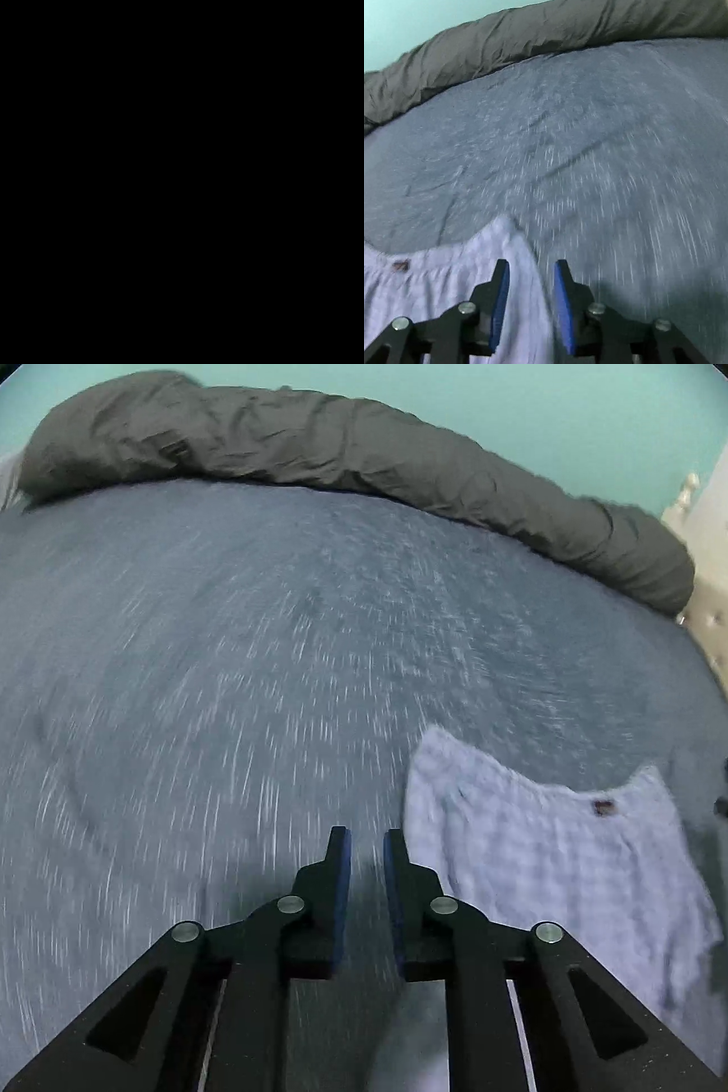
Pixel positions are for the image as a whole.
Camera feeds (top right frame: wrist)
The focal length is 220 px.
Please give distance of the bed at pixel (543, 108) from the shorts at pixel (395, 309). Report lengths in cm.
About 36.7 cm, straight-line.
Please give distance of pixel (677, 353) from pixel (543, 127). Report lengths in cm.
About 31.1 cm, straight-line.
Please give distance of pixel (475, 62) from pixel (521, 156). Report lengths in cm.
About 46.6 cm, straight-line.
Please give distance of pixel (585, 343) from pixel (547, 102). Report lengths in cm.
About 36.9 cm, straight-line.
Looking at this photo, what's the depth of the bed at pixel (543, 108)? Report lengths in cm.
Depth: 36.4 cm.
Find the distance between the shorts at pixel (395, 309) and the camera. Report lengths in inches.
Estimated at 6.9 in.
